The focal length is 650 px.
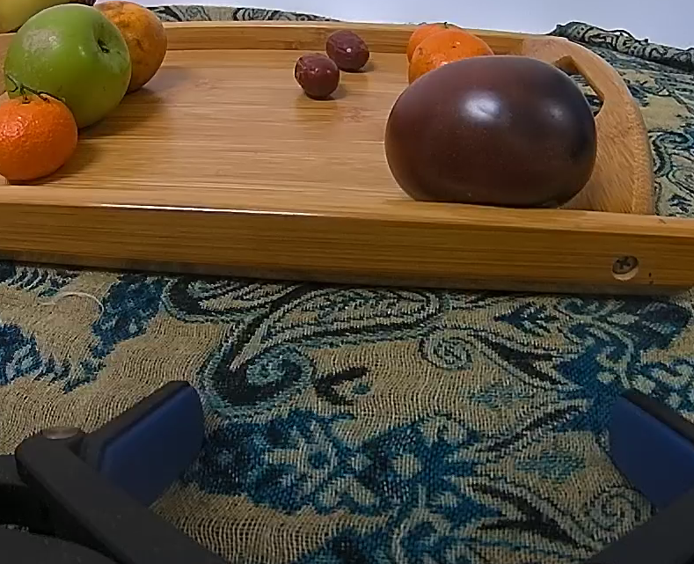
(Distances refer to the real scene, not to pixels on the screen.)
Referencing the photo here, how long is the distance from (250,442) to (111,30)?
0.688ft

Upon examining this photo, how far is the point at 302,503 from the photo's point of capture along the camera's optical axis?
0.457 ft

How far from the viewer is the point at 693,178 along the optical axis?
26.4 centimetres

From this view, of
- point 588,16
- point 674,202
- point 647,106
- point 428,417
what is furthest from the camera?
point 588,16

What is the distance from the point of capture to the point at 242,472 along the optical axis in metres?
0.15

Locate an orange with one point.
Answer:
(137, 40)

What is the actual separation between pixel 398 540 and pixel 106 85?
226 millimetres

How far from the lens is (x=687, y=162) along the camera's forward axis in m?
0.28

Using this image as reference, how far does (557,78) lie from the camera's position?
17.7 cm

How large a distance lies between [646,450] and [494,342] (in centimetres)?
7.4

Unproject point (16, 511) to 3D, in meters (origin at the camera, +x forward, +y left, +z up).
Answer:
(0.079, 0.047, -0.032)

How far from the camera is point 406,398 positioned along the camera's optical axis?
0.536 ft

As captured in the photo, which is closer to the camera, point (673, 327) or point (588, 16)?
point (673, 327)

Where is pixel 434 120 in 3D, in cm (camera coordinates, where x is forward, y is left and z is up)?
(18.5, -2.5, 4.7)

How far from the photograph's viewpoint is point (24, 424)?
15.5 centimetres

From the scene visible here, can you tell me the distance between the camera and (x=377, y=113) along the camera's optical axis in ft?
0.98

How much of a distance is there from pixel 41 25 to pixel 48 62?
22 millimetres

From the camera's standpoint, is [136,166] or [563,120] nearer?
[563,120]
